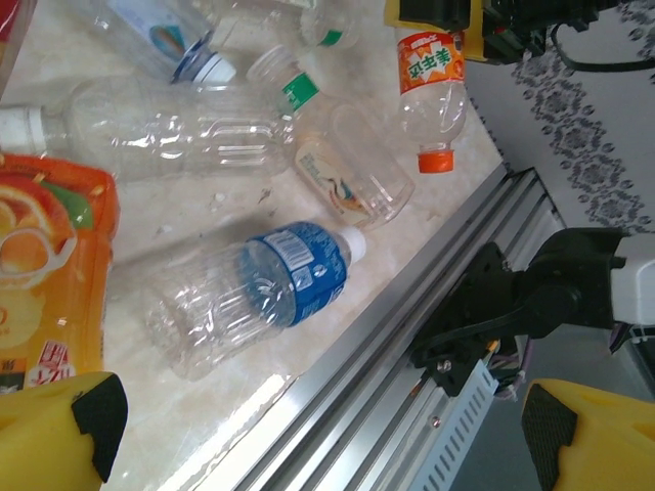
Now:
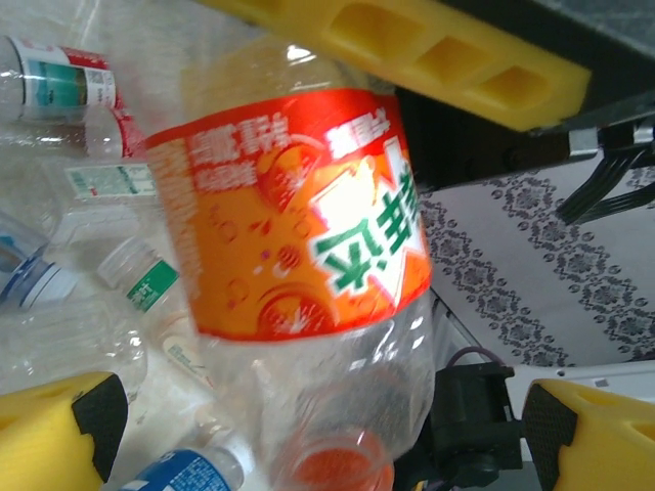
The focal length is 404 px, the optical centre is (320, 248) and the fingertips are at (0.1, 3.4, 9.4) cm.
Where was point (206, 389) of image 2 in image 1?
[325, 204]
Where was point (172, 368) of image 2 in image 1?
[299, 181]
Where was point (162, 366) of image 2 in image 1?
[291, 176]
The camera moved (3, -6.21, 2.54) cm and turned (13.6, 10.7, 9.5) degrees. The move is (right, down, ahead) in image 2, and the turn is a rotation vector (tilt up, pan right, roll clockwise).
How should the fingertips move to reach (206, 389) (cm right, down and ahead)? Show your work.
Same point in image 1: (325, 204)
Lens distortion: small
Without the rotation = (325, 204) rotated by (-13.6, -10.7, -9.5) degrees = (249, 306)
Shift in y = 306 - 389 = -83 px
Pixels from centre = 306 - 248 = 58 px
Depth = (focal length * move down - pixels from centre * move ahead) / shift = (404 * (-6.21) - 58 * 2.54) / (-83) = (-2508.84 - 147.32) / (-83) = -2656.16 / (-83) = 32.0 cm
Right of the camera = (x - centre x) * depth / focal length = (206 - 320) * 32.0 / 404 = -9.0 cm
Down from the camera = (y - centre y) * depth / focal length = (389 - 248) * 32.0 / 404 = 11.2 cm
From the fingertips = (right, down, depth) - fingertips = (-9.0, 11.2, 32.0) - (0.1, 3.4, 9.4) = (-9.1, 7.8, 22.6) cm
Between the fingers? no
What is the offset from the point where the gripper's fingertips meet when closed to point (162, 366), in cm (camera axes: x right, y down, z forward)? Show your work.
Same point in image 1: (291, 176)
Lens distortion: small
Without the rotation = (291, 176) rotated by (-13.6, -10.7, -9.5) degrees = (210, 284)
Shift in y = 284 - 366 = -82 px
Pixels from centre = 284 - 248 = 36 px
Depth = (focal length * move down - pixels from centre * move ahead) / shift = (404 * (-6.21) - 36 * 2.54) / (-82) = (-2508.84 - 91.44) / (-82) = -2600.28 / (-82) = 31.7 cm
Right of the camera = (x - centre x) * depth / focal length = (162 - 320) * 31.7 / 404 = -12.4 cm
Down from the camera = (y - centre y) * depth / focal length = (366 - 248) * 31.7 / 404 = 9.3 cm
From the fingertips = (right, down, depth) - fingertips = (-12.4, 9.3, 31.7) - (0.1, 3.4, 9.4) = (-12.5, 5.9, 22.3) cm
Between the fingers? no
